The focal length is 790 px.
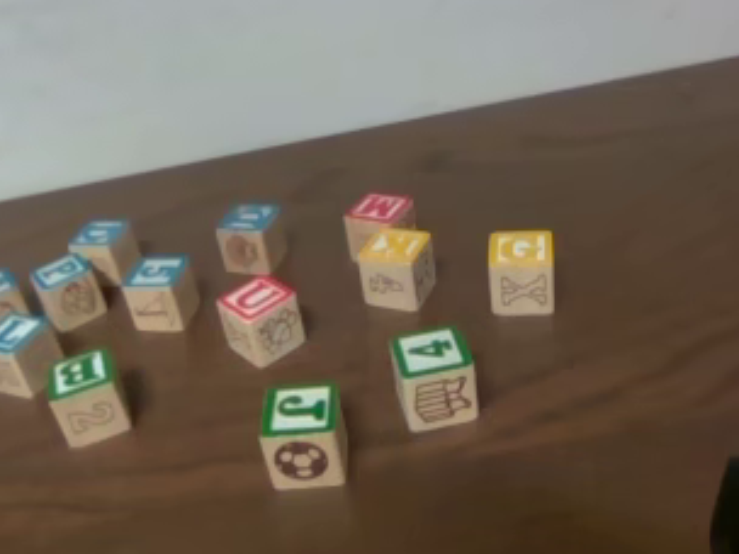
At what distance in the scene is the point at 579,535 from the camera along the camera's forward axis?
0.29 m

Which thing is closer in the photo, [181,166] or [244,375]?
[244,375]

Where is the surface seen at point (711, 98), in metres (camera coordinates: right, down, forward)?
(0.240, -0.127, 0.579)

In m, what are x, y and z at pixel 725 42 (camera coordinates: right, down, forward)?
(0.273, -0.182, 0.631)

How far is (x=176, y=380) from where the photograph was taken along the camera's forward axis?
0.39 metres

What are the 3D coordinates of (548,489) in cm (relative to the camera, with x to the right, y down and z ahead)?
(6.7, 8.0, 30.8)

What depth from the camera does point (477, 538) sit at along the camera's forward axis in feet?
0.96

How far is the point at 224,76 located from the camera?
58.6 cm

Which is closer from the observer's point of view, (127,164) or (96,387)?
(96,387)

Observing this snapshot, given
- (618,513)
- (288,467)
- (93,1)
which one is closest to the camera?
(618,513)

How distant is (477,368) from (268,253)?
14.7 cm

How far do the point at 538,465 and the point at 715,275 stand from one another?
6.06 inches

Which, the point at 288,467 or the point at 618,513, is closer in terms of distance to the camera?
the point at 618,513

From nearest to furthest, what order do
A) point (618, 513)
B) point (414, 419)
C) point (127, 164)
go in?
point (618, 513)
point (414, 419)
point (127, 164)

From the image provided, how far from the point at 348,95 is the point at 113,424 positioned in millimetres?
342

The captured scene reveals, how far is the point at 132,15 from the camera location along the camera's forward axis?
55.2 centimetres

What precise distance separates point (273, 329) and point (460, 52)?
1.036ft

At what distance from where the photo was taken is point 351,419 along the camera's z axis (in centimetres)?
35.3

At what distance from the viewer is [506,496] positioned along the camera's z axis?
30.8cm

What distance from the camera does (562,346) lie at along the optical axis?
1.230 feet

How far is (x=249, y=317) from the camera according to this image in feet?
1.24

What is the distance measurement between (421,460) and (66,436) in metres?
0.16

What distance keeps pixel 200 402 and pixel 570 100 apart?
38.0 centimetres
